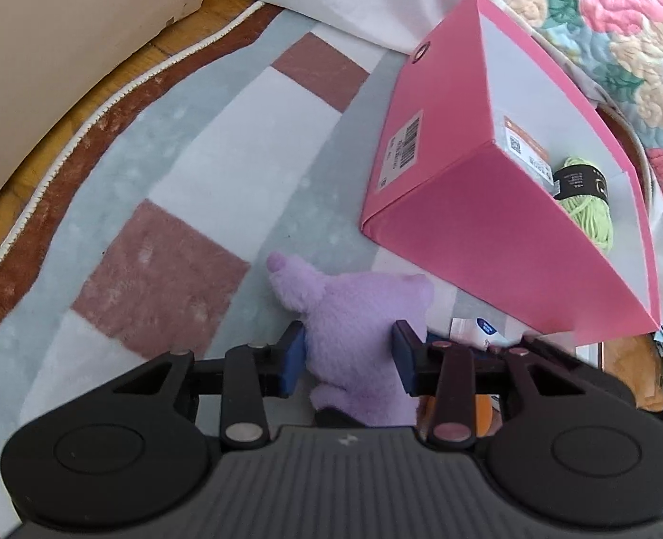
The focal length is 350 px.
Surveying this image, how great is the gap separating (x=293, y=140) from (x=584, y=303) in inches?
9.30

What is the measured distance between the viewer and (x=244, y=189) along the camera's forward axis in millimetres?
187

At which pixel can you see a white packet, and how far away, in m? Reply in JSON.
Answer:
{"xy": [476, 331], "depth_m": 0.216}

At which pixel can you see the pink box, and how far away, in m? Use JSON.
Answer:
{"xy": [499, 219], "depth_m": 0.163}

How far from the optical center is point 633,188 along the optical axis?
0.939 feet

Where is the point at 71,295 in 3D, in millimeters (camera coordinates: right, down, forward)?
(-118, 14, 129)

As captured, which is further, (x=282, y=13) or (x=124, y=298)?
(x=282, y=13)

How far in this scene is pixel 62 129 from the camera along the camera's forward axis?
0.141 metres

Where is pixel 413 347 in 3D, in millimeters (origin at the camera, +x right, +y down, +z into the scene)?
(27, 26, 115)

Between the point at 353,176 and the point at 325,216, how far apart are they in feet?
0.131

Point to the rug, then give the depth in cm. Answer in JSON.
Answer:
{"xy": [162, 201], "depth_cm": 16.3}

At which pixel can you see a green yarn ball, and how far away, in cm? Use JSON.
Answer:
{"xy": [585, 205], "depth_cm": 27.3}

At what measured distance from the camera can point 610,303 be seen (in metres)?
0.201

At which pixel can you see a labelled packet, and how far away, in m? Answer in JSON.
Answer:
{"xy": [525, 150], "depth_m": 0.293}

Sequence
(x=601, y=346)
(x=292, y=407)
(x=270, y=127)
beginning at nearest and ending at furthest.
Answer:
(x=292, y=407), (x=270, y=127), (x=601, y=346)

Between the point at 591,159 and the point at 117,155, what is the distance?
17.23 inches

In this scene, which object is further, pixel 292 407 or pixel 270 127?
pixel 270 127

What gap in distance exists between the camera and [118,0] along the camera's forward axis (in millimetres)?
117

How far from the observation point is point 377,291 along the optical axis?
0.155 meters

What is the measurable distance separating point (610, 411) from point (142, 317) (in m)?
0.171

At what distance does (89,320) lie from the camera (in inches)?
5.17

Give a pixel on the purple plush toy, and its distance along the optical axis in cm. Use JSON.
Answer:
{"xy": [361, 328], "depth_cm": 14.4}

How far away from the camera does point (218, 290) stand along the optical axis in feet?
0.544
